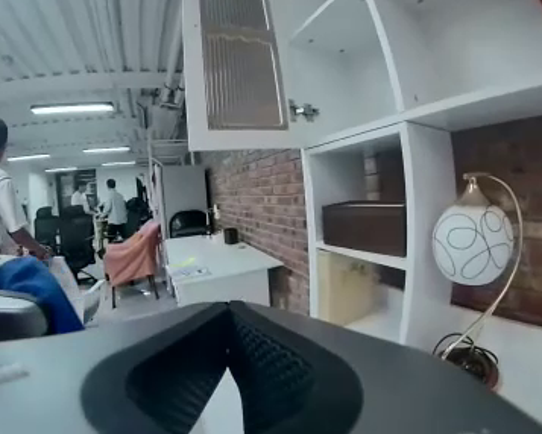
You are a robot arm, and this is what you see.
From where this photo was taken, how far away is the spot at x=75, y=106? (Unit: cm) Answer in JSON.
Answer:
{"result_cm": 223}
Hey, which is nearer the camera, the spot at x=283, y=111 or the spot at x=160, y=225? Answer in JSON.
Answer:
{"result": "spot at x=283, y=111"}
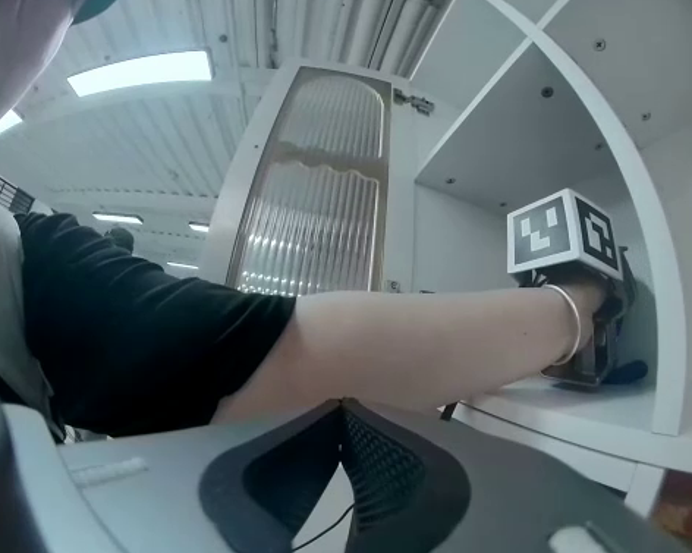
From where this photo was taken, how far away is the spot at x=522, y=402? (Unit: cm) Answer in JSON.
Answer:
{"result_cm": 12}
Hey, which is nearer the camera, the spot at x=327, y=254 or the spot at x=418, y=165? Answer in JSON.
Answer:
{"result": "spot at x=327, y=254"}
